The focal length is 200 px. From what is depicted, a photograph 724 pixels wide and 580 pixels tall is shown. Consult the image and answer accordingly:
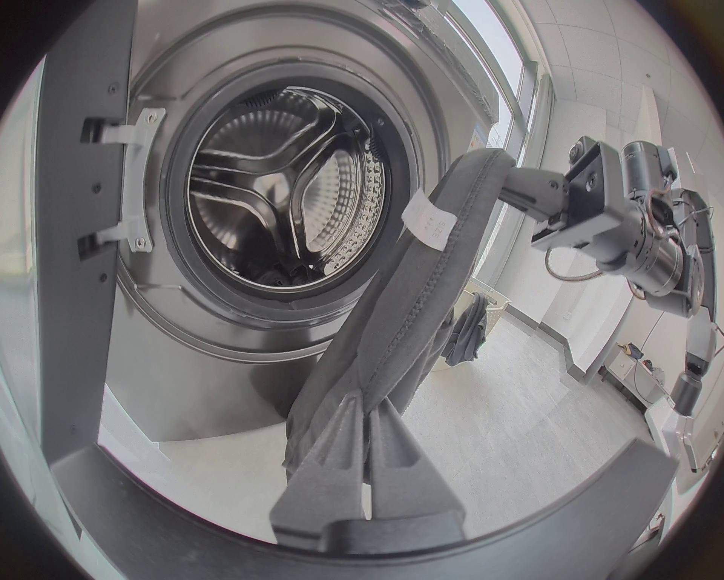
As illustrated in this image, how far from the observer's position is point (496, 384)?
74.1 centimetres

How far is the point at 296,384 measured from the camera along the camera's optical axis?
336 mm

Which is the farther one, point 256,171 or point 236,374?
point 256,171

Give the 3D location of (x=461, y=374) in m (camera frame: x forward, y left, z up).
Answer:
(0.757, -0.432, -0.367)

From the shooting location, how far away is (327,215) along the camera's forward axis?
0.53 m

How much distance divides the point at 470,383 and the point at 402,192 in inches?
31.60

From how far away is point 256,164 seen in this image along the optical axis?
0.35 m

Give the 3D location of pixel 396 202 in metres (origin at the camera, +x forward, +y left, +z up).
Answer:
(0.297, -0.056, 0.140)

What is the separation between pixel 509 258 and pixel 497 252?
25.7 cm

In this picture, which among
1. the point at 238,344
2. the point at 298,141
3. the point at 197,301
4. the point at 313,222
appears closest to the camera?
the point at 197,301

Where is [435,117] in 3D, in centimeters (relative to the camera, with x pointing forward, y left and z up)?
(21.7, -10.7, 24.9)

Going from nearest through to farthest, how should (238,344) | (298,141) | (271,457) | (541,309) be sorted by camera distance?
(238,344)
(271,457)
(298,141)
(541,309)

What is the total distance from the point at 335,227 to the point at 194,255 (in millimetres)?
434

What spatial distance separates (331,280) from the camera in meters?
0.35

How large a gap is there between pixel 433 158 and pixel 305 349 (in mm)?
367

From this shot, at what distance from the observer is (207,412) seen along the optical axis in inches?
9.69

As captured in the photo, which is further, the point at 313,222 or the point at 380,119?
the point at 313,222

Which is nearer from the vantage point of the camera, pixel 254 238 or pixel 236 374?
pixel 236 374

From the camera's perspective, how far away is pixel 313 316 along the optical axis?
28.7 cm

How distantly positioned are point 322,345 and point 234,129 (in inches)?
18.97

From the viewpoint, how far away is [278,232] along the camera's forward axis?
45.9cm

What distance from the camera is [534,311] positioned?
1.74 meters

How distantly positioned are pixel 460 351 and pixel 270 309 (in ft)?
1.92
